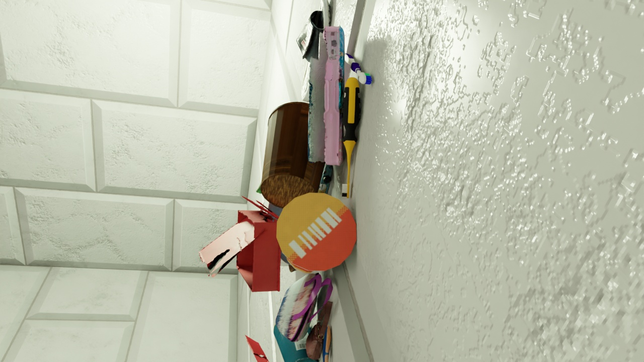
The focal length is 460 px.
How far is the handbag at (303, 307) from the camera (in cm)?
85.3
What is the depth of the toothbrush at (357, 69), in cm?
77.5
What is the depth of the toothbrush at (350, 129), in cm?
75.4
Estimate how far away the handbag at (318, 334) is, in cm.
84.5
